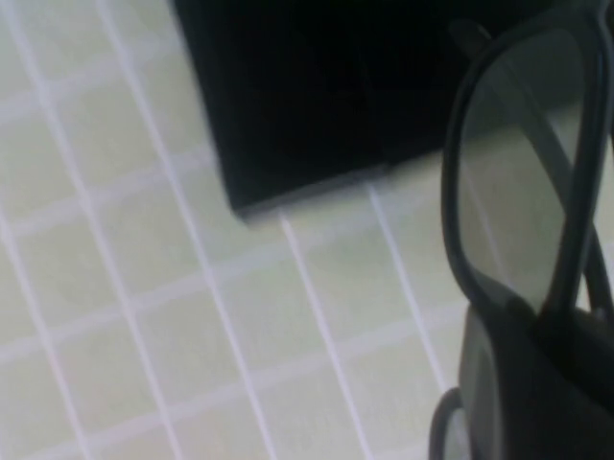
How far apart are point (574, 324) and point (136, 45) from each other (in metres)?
0.223

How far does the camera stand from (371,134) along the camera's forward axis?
22.1 cm

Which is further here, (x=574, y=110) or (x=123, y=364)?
(x=123, y=364)

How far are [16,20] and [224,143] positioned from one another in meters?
0.125

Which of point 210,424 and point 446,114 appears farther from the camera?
point 210,424

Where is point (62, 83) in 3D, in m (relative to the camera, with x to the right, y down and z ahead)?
(-0.109, -0.072, 0.264)

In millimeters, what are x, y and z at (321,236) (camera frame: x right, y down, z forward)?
(7, -3, 257)

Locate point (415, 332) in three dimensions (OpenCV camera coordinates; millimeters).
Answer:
(49, 39, 256)

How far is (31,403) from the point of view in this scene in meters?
0.271

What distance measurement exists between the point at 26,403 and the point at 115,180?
11.2cm

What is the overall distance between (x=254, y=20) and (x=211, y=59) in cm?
2.2

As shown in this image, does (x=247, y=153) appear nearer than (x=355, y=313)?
Yes

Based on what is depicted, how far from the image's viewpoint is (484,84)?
0.775ft

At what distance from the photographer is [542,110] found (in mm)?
236

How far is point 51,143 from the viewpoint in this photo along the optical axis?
26.6 cm

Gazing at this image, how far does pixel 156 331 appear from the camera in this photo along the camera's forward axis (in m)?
0.265

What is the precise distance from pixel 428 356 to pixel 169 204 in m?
0.133

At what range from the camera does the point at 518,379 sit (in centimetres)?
8.5

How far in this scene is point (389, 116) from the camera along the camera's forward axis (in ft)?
0.735

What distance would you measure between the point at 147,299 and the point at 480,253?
148mm

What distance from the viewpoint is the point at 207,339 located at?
263 mm
